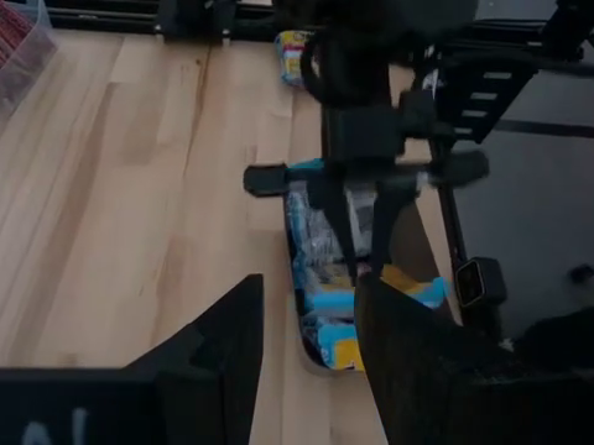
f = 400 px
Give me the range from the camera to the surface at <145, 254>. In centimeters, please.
45.3 cm

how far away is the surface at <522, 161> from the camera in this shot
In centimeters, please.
180.4 cm

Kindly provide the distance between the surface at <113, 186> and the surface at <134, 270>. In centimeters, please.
12.7 cm

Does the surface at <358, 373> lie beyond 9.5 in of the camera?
yep

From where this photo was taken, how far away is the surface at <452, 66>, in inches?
27.8 in

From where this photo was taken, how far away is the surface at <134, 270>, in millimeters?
440 mm

